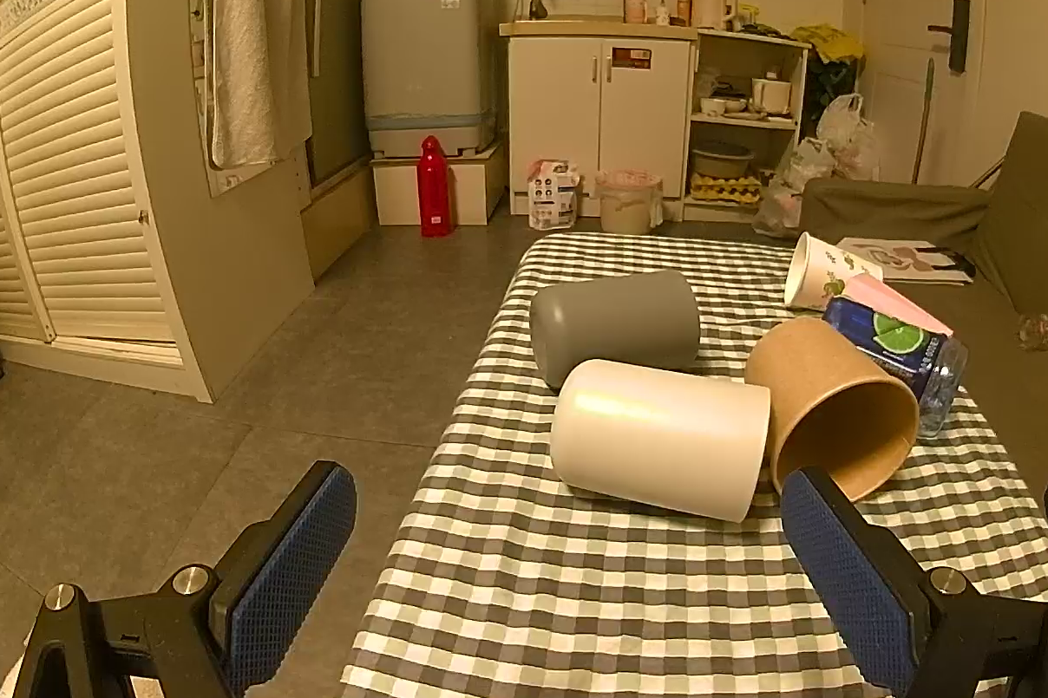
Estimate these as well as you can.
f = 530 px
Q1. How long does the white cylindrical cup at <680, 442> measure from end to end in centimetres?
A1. approx. 10.0 cm

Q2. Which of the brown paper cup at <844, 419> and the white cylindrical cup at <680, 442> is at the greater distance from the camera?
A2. the brown paper cup

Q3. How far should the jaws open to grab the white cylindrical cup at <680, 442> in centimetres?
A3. approx. 6.5 cm

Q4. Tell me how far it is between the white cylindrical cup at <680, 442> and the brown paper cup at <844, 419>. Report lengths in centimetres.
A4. approx. 13.9 cm

